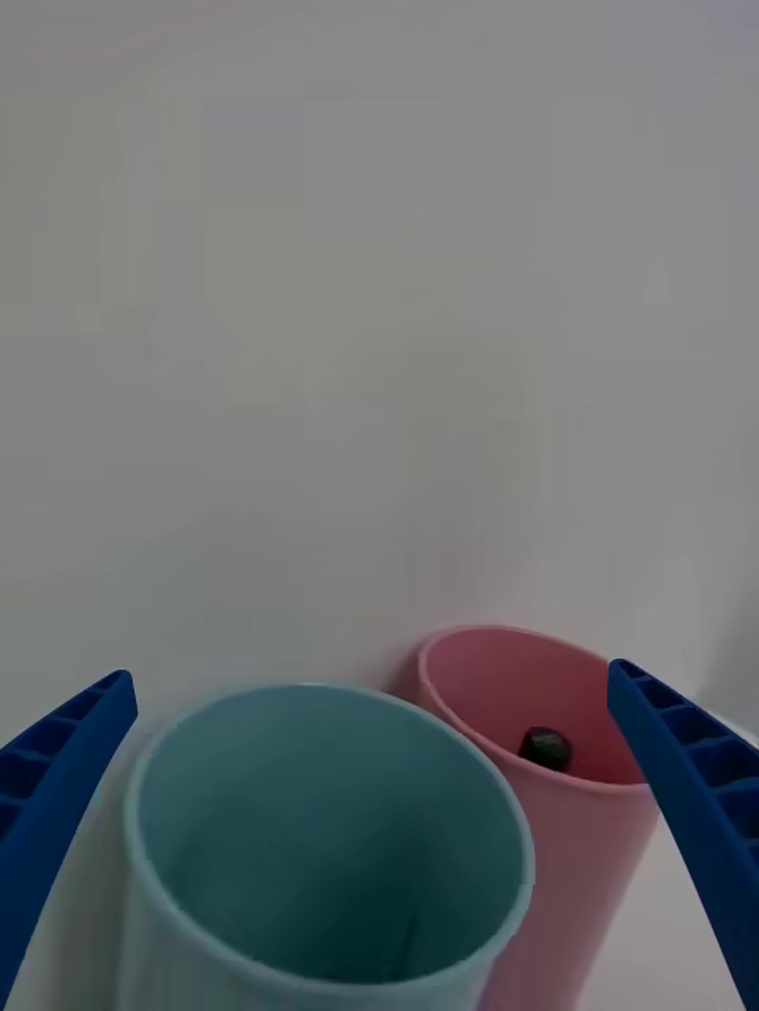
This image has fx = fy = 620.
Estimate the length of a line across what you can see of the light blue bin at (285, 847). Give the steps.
Physical span ~ 15.8 cm
Opposite edges: (128, 847), (532, 847)
Span in the image = 532 - 128 = 404 px
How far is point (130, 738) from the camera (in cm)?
29.8
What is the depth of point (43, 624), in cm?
25.3
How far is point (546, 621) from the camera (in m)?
0.51
